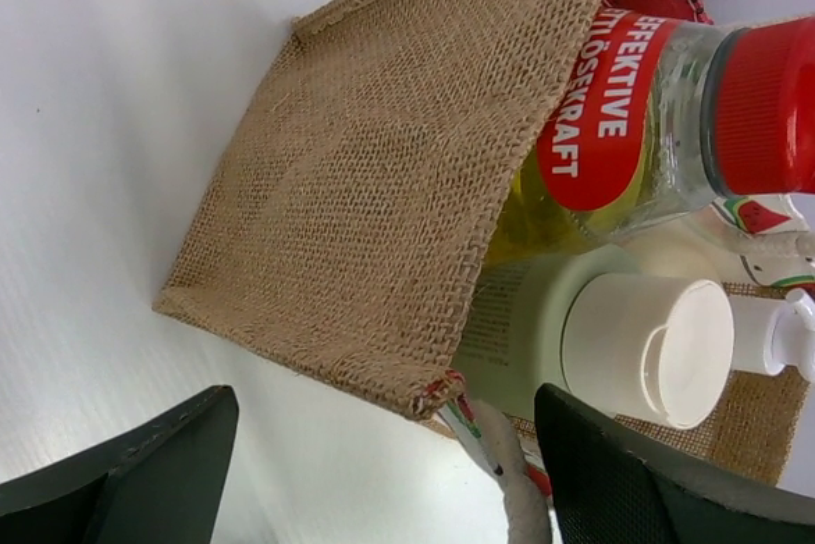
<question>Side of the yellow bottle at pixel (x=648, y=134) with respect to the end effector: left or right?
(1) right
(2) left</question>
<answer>(1) right</answer>
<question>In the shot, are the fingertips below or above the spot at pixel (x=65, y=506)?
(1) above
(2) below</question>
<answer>(1) above</answer>
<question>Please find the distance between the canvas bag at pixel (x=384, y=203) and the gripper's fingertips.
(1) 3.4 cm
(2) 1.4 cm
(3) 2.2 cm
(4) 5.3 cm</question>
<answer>(4) 5.3 cm</answer>
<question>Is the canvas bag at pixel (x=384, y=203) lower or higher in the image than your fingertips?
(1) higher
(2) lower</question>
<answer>(1) higher</answer>
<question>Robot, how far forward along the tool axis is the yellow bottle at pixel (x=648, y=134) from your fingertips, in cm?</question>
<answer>1.7 cm.</answer>
